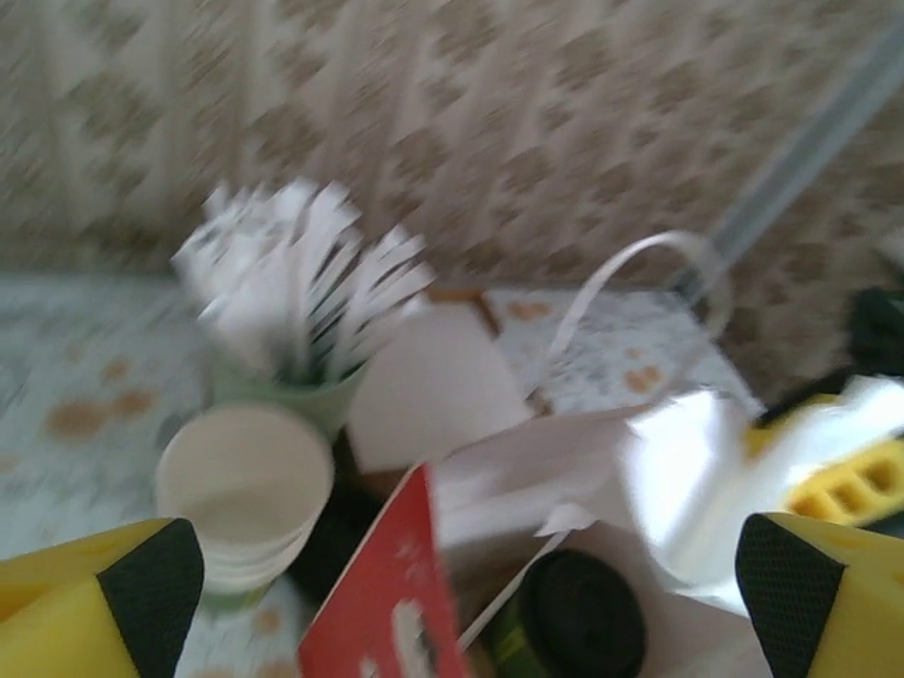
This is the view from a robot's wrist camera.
[request] How far are the pincers' tips from the lidded cup at column 571, row 615 in cm? Round it. Leave out the unit.
[reply] 29
